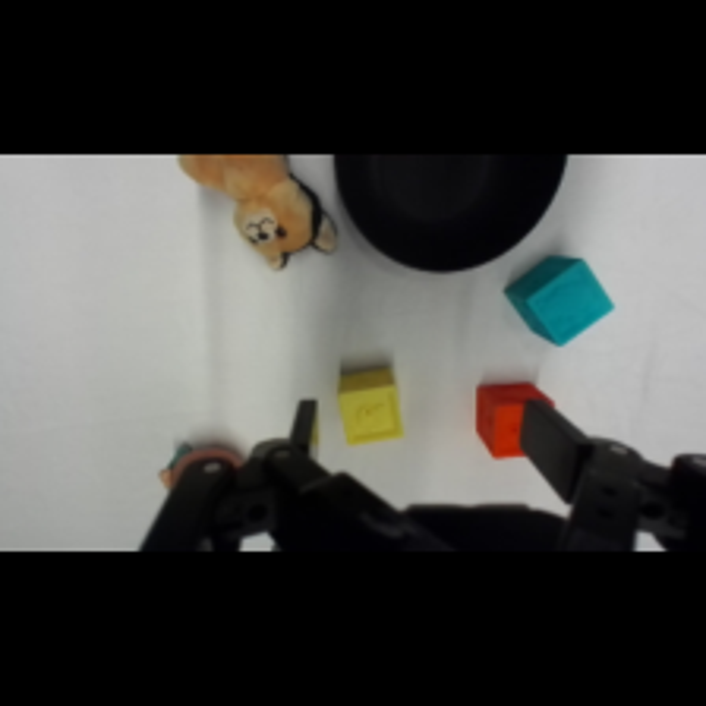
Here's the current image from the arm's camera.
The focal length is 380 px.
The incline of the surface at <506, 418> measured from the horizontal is 1 deg.
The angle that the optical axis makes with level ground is 73 deg.
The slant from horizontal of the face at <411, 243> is 63 deg.
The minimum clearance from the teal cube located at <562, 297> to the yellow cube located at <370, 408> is 13 centimeters.
